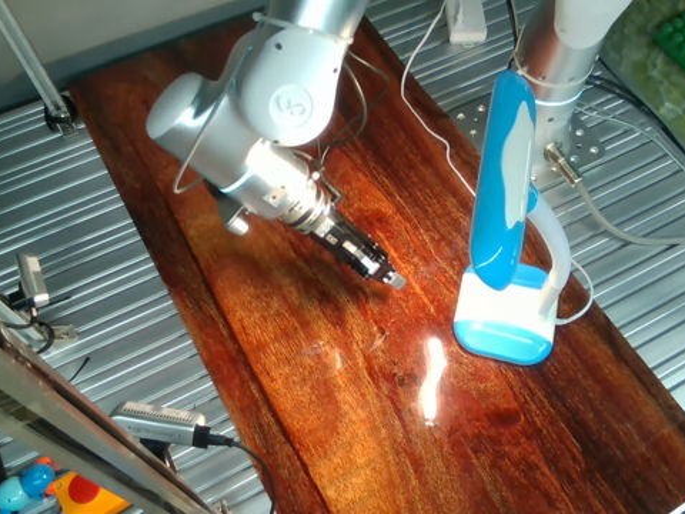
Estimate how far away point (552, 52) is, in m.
0.983
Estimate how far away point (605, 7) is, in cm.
90.1
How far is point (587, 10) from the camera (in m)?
0.897
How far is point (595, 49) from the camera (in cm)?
98.5
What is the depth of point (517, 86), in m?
1.091
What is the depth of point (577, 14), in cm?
90.1
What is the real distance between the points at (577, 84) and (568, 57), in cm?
7.2
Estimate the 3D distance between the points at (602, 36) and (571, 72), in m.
0.069
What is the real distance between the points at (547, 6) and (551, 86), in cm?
13.8
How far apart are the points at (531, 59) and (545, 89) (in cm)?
5.6
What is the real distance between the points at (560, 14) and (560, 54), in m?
0.079
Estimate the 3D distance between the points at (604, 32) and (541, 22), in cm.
9.1
